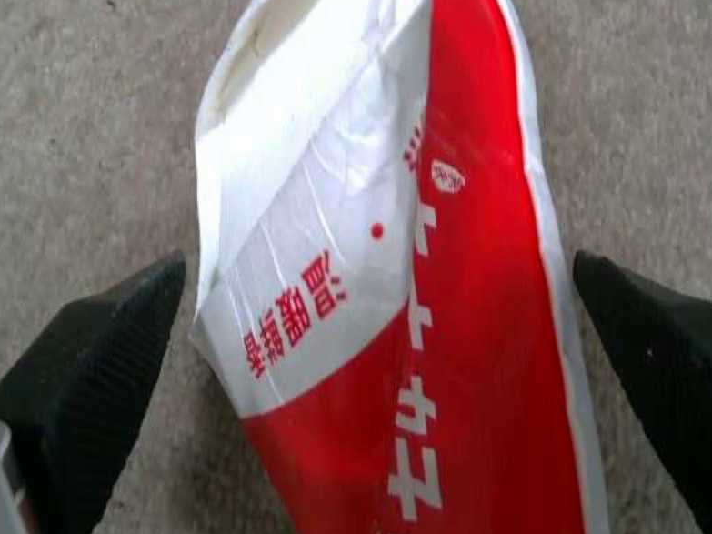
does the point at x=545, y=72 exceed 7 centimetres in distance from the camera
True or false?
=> true
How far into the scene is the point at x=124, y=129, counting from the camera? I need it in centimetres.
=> 15.1 centimetres
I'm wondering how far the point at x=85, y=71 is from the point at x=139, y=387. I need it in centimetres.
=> 10.9 centimetres
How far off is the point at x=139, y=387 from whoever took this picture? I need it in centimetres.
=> 9.7 centimetres
